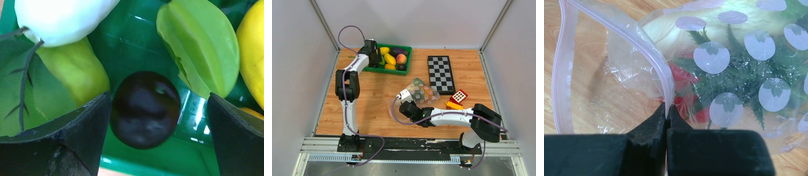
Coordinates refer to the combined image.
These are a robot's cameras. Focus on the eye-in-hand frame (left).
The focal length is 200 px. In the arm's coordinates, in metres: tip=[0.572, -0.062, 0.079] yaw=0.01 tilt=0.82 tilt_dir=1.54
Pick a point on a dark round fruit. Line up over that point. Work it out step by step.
Dark round fruit: pixel (145, 108)
Where the gripper would land: (159, 96)
Offset right in the image ≈ -0.010 m
Offset up in the image ≈ -0.006 m
Image right, in the arm's axes = (cos(yaw), sin(yaw)) = (cos(0.01), sin(0.01)) = (1.000, 0.010)
Image up, in the arm's axes = (-sin(yaw), cos(yaw)) = (-0.010, 1.000)
Move = offset right × image right + offset up × image up = -0.010 × (1.000, 0.010) + (-0.006) × (-0.010, 1.000) = (-0.010, -0.006) m
New position = tip + move = (0.572, -0.062) + (-0.010, -0.006) = (0.562, -0.068) m
Length of the move = √((-0.010)² + (-0.006)²) = 0.012 m
Lined up already (within 0.02 m)? 0.012 < 0.02, so yes
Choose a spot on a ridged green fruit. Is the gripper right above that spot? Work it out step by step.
Ridged green fruit: pixel (199, 42)
Where the gripper would land: (159, 96)
Offset right in the image ≈ 0.028 m
Offset up in the image ≈ 0.041 m
Image right, in the arm's axes = (cos(yaw), sin(yaw)) = (cos(0.01), sin(0.01)) = (1.000, 0.010)
Image up, in the arm's axes = (-sin(yaw), cos(yaw)) = (-0.010, 1.000)
Move = offset right × image right + offset up × image up = 0.028 × (1.000, 0.010) + 0.041 × (-0.010, 1.000) = (0.028, 0.041) m
New position = tip + move = (0.572, -0.062) + (0.028, 0.041) = (0.600, -0.021) m
Length of the move = √(0.028² + 0.041²) = 0.050 m
Lined up (within 0.02 m)? 0.050 ≥ 0.02, so no
